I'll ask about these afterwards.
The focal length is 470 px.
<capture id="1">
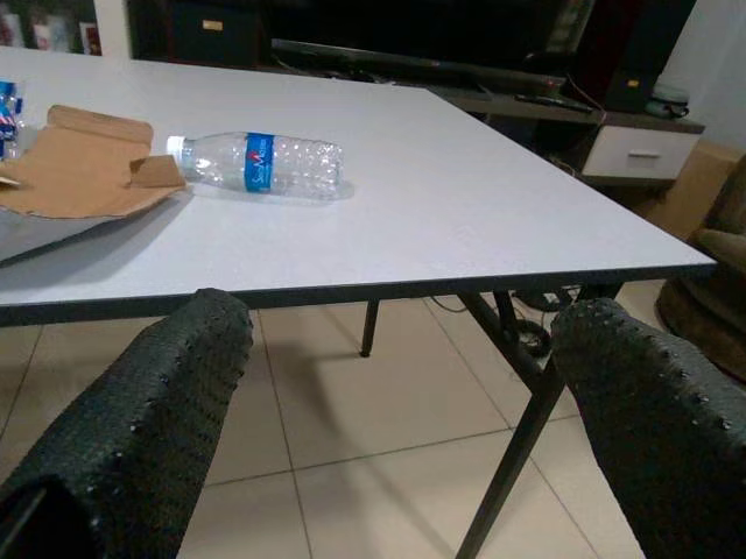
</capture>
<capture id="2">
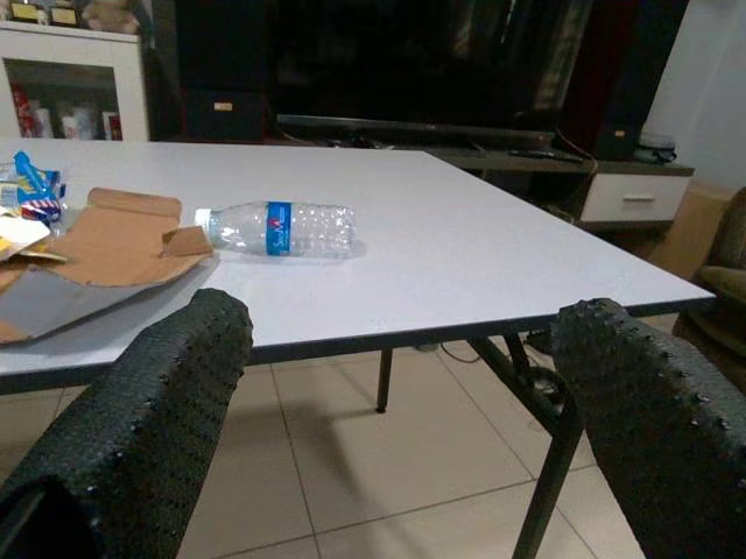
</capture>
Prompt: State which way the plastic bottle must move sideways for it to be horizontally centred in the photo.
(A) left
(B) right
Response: B

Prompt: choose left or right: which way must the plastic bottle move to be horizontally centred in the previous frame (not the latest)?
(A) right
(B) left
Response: A

